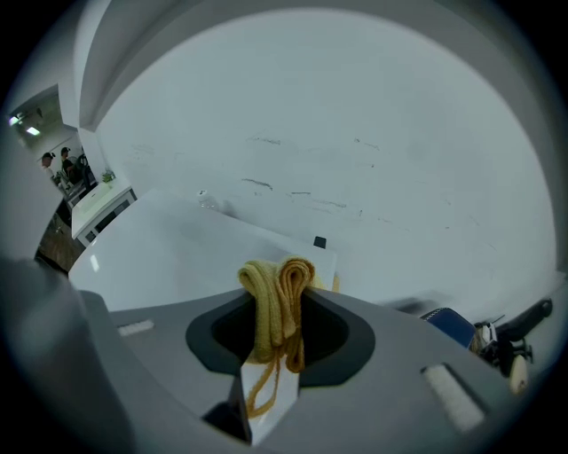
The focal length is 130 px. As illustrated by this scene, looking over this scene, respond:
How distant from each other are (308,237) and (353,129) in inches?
10.50

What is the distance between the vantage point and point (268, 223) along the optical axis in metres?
0.376

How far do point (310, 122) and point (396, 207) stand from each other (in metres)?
0.229

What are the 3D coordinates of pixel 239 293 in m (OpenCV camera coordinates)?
(-0.031, 0.049, 0.084)

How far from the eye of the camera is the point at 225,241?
17.2 cm

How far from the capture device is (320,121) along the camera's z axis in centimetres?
18.5

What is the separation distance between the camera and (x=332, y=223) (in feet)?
0.991

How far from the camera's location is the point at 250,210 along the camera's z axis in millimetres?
369

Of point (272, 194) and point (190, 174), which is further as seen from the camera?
point (190, 174)

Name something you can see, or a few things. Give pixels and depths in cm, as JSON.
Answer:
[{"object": "folded yellow cloth", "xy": [277, 306], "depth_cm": 8.2}]

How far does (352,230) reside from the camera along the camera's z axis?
0.294 m

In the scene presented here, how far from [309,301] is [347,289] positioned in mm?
493

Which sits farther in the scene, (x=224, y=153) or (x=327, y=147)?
(x=224, y=153)

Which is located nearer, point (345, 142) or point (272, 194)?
point (345, 142)

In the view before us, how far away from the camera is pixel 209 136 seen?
263 mm

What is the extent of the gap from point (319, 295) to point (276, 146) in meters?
0.252

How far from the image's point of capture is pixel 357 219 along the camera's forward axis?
27.3 centimetres

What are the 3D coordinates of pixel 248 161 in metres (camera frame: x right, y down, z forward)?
(-0.078, -0.135, 0.276)
